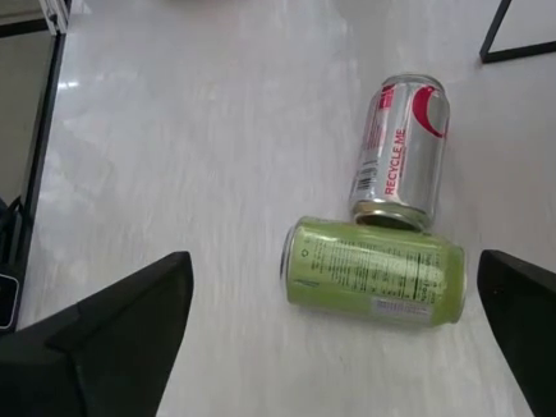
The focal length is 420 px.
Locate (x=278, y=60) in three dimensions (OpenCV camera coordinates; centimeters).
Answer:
(0.1, -15.2, 42.7)

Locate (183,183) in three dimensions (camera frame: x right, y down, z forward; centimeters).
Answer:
(-8.8, -2.3, 39.3)

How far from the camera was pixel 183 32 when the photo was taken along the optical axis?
0.464 metres

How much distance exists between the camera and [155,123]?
1.392 feet

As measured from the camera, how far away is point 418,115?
0.989ft

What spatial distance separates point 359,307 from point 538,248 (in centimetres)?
15.9

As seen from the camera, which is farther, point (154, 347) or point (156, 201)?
point (156, 201)

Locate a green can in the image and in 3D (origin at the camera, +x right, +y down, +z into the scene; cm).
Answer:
[373,271], at (6.3, 4.1, 26.9)

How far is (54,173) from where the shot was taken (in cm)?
42.3

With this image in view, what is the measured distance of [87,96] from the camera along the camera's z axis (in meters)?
0.453

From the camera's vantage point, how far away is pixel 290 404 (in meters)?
0.308

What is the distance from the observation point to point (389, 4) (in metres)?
0.430

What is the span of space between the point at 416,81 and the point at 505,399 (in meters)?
0.241

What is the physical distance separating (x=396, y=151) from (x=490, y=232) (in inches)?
4.33

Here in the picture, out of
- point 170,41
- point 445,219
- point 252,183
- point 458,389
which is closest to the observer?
point 458,389

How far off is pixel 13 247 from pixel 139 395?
38.2cm

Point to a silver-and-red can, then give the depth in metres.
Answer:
[401,169], 0.291 metres

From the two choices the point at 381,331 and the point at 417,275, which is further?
the point at 381,331

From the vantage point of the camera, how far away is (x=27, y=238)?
40.1 centimetres
